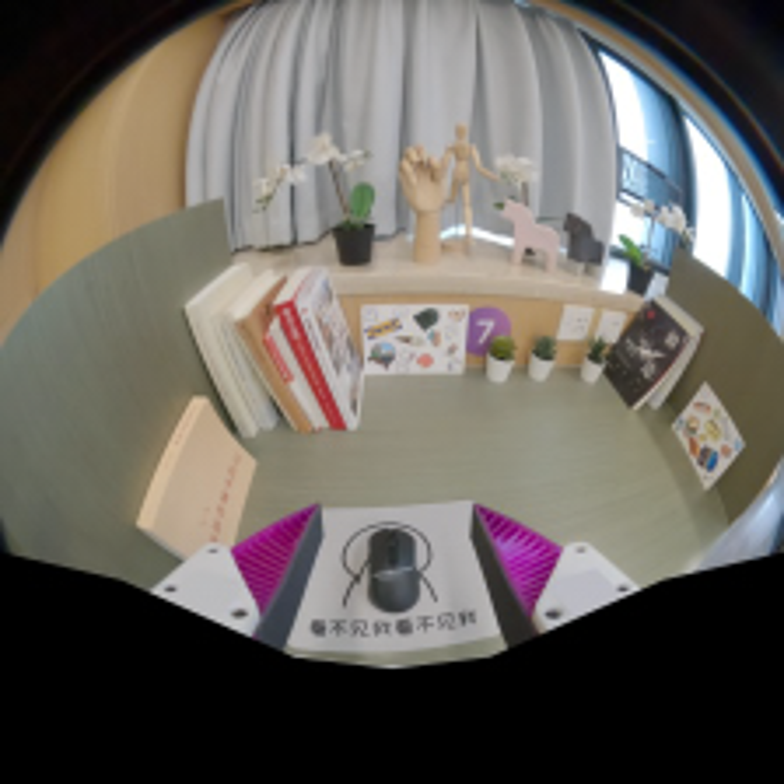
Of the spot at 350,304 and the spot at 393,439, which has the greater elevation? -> spot at 350,304
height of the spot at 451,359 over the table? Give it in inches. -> 1.2
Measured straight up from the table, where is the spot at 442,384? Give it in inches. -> 0.0
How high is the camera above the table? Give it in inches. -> 15.2
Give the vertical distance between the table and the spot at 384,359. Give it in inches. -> 1.3
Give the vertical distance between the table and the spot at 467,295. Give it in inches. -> 6.5
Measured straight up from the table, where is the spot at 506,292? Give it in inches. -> 6.9
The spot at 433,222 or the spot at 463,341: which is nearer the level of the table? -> spot at 463,341
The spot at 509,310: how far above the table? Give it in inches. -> 5.4
